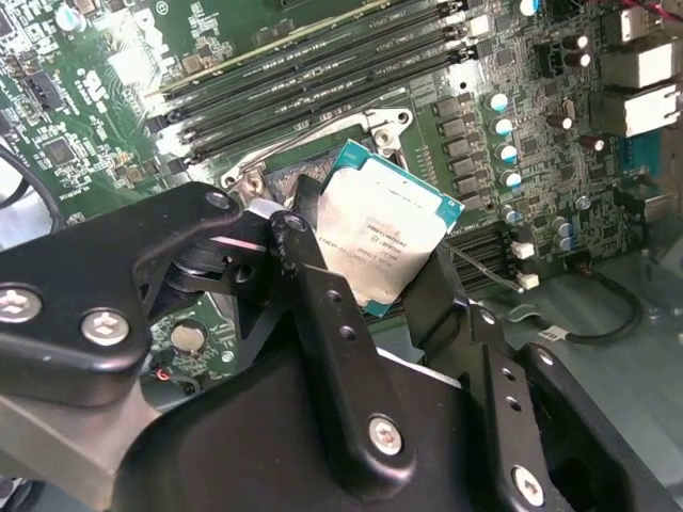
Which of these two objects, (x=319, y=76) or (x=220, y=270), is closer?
(x=220, y=270)

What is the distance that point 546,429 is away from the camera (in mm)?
104

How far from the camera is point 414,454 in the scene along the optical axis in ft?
0.209

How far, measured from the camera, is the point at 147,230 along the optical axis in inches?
3.35

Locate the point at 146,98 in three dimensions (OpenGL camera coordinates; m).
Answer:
(-0.094, 0.075, -0.204)

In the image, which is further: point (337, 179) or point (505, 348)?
point (337, 179)

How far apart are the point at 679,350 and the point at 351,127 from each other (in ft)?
0.589

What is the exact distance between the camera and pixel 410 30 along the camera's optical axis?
193 mm

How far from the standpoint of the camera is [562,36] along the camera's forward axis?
19.6 centimetres

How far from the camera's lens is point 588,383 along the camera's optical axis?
0.188 m

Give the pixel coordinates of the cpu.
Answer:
(384, 234)

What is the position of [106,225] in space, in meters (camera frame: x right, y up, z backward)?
(-0.045, 0.005, -0.081)

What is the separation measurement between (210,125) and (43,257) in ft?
0.506

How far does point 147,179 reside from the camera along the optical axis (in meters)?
0.222

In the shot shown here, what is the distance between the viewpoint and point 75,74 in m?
0.199

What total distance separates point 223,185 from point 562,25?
182mm

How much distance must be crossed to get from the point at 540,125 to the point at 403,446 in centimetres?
20.2

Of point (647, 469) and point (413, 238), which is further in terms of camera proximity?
point (413, 238)
